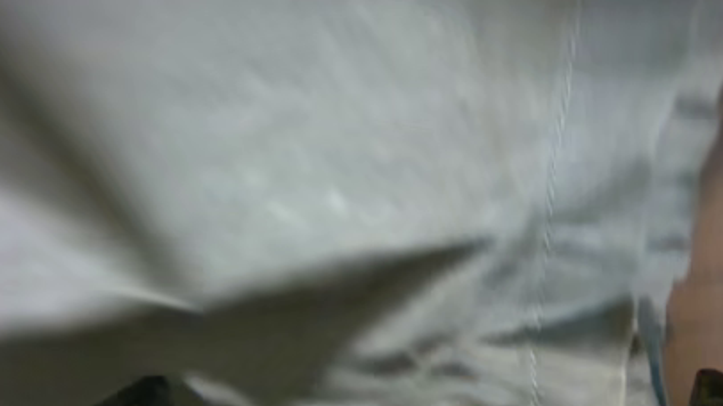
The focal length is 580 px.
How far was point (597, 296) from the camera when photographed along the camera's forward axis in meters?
0.12

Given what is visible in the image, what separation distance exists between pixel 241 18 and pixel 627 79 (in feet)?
0.18

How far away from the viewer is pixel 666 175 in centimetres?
9.9

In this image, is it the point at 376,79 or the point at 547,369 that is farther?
the point at 547,369

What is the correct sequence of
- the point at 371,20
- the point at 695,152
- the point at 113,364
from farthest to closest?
the point at 113,364 → the point at 695,152 → the point at 371,20

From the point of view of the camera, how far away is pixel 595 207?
0.345 ft

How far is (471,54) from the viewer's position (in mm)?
80

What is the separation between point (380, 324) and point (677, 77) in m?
0.08

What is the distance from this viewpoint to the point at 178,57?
7.7cm

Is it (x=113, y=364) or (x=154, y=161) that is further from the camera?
(x=113, y=364)

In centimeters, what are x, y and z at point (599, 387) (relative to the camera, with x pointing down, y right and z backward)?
(5.1, 6.6, -15.3)

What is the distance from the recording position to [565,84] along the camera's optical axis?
0.09 metres

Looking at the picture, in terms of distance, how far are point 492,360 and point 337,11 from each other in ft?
0.33

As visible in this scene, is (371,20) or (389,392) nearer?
(371,20)

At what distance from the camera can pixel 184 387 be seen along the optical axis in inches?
5.41

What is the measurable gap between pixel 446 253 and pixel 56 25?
0.243 feet

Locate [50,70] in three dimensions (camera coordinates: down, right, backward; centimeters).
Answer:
(-1.7, -3.9, -7.7)

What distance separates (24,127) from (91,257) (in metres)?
0.03

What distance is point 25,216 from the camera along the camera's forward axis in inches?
3.78

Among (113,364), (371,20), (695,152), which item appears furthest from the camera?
(113,364)

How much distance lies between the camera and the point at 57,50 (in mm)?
75

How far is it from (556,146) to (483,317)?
0.164 ft

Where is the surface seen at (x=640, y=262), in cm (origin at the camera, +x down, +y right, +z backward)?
(1.3, 5.9, -11.6)
